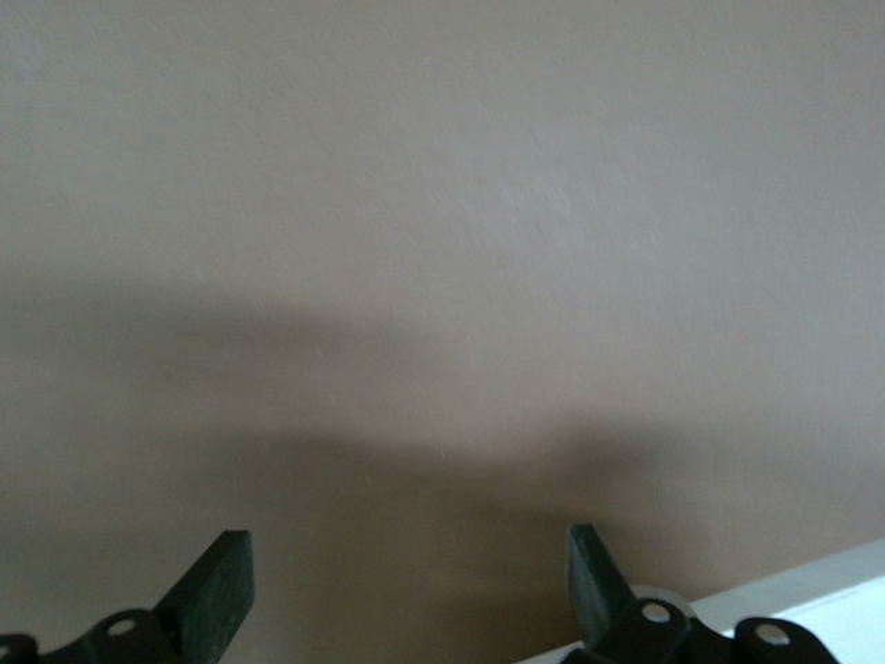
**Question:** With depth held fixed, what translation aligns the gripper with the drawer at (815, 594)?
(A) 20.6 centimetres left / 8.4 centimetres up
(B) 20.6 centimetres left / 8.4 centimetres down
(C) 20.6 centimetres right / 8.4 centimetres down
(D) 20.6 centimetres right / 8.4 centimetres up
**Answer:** C

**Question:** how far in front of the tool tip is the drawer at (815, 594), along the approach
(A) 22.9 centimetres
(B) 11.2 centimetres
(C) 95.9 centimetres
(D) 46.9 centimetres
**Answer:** B

